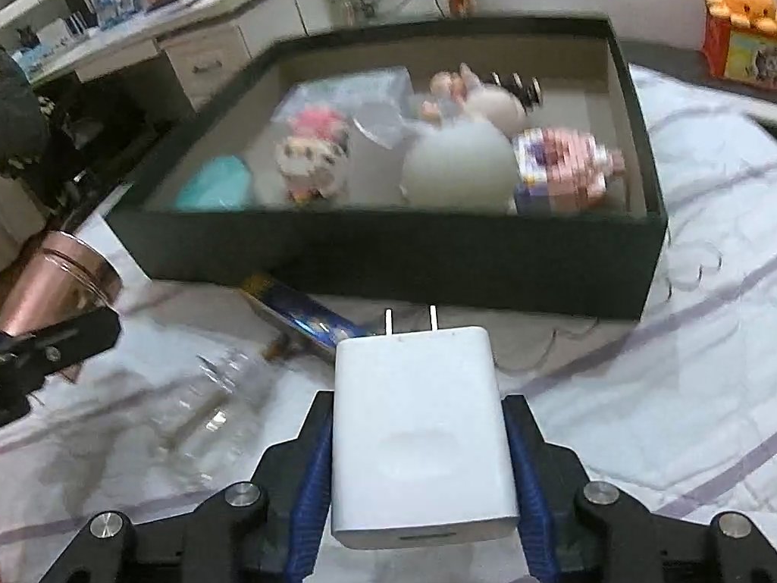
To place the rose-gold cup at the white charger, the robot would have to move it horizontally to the right in the image.
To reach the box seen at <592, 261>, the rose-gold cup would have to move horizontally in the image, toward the right.
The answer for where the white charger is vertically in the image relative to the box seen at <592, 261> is down.
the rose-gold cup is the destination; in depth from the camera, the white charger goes farther
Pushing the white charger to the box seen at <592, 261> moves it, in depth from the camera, farther
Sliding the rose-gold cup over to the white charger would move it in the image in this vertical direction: down.
